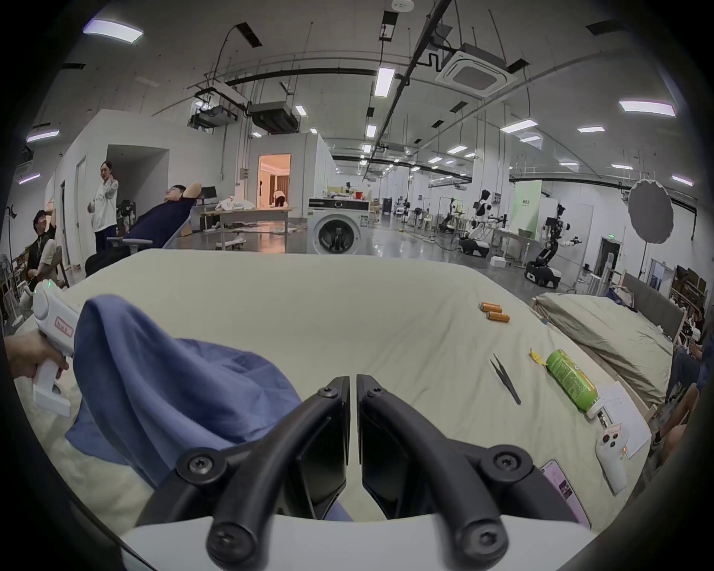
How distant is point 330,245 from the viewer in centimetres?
222.6

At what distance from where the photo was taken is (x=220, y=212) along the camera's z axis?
5.813ft

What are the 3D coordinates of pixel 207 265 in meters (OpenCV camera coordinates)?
(-0.622, -0.084, 0.736)

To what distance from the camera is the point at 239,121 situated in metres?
4.533

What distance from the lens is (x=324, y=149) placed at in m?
6.506

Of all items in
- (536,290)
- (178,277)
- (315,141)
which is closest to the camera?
(178,277)

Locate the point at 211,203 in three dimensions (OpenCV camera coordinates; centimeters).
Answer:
(-426.3, -240.8, 492.8)

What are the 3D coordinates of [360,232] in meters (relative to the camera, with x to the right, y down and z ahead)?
(0.028, -0.520, 2.032)

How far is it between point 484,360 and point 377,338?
226 millimetres

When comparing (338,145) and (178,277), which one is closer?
(178,277)

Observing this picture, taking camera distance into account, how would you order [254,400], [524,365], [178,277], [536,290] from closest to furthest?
[254,400], [524,365], [178,277], [536,290]

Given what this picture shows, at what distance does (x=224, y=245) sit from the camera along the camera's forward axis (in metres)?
2.112

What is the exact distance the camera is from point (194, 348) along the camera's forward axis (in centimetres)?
30.3

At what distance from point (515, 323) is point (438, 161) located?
339.69 inches

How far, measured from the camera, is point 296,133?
18.027 feet

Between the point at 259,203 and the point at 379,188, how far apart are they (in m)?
4.336

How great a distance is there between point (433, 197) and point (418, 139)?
2.804 meters

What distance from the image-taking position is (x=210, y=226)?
4.950m

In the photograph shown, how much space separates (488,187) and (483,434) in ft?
24.470

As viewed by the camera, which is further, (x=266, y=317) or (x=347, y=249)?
(x=347, y=249)

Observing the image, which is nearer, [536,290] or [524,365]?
[524,365]

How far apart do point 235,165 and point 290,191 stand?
2017mm

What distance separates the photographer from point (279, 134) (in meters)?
5.467
